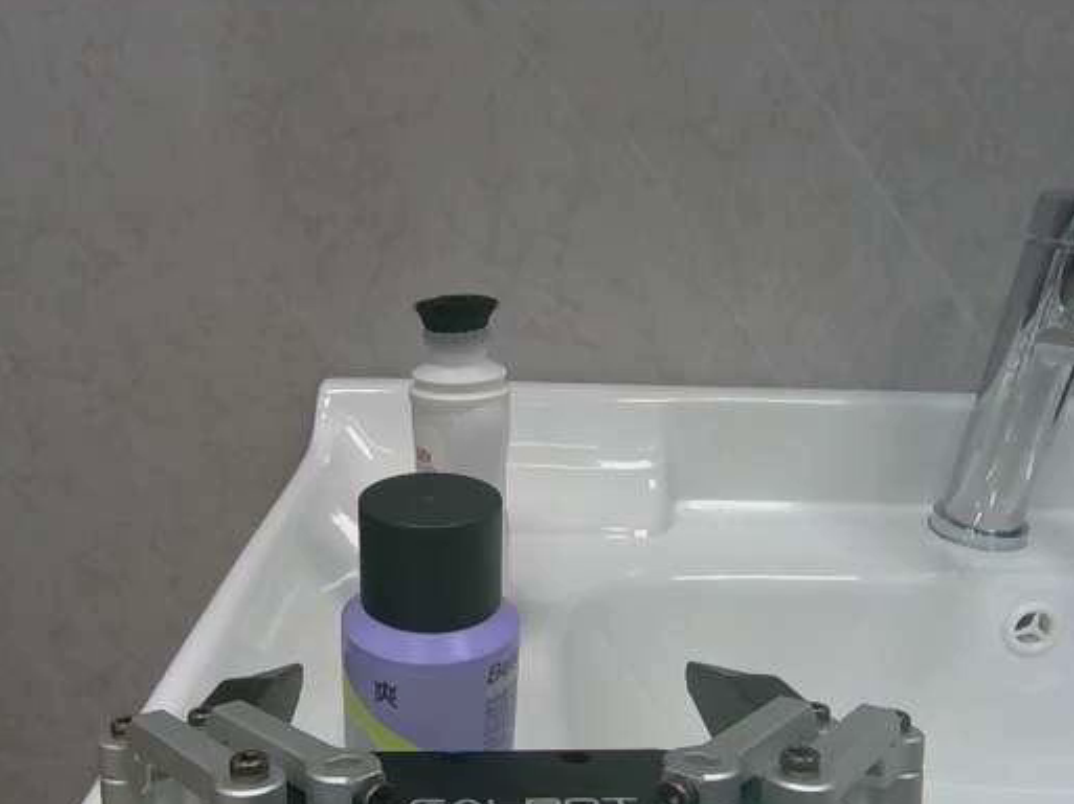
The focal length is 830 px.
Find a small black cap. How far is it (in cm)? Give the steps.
Location: (457, 315)
Opposite edges: (417, 313), (490, 313)
Span in pixels = 490 - 417 = 73 px
Real span ~ 2.8 cm
Depth = focal length * real span / span in pixels = 830 * 2.8 / 73 = 31.8 cm
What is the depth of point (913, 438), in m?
0.513
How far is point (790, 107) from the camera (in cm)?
46.7
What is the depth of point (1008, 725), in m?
0.450
